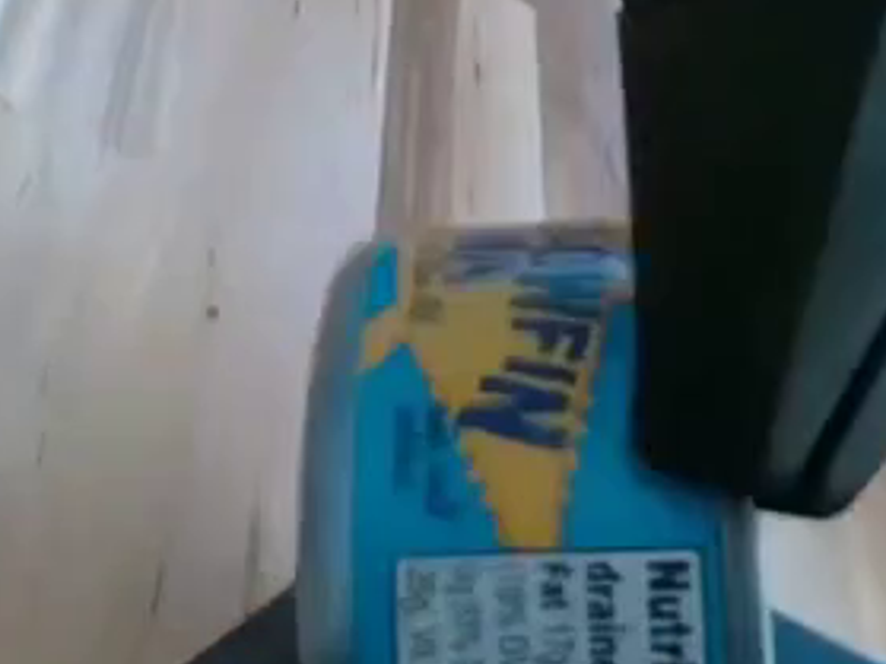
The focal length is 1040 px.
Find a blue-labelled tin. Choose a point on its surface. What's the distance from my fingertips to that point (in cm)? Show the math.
Where the fingertips would meet: at (520, 613), depth ≈ 10.9 cm
Blue-labelled tin: at (541, 500), depth ≈ 7.4 cm
Ahead = object depth − fingertip depth = 7.4 − 10.9 = -3.5 cm
Right of the fingertips ≈ -0.2 cm
Down from the fingertips ≈ -1.4 cm
Distance = √(ahead² + right² + down²) = √((-3.5)² + (-0.2)² + (-1.4)²) = 3.8 cm
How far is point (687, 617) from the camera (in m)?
0.07
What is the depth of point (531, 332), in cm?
7.9
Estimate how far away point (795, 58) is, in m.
0.06
